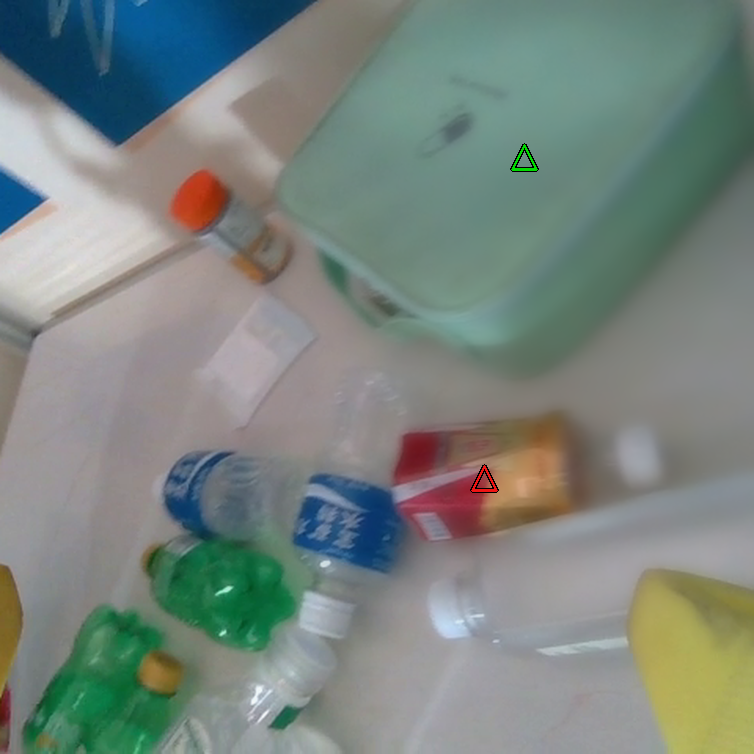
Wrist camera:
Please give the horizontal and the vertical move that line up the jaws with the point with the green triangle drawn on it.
111 mm to the right, then 28 mm up

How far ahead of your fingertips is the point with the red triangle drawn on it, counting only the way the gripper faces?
187 mm

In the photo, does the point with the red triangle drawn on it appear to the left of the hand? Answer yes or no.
No

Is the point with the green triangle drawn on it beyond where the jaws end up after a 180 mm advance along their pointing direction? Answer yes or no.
Yes

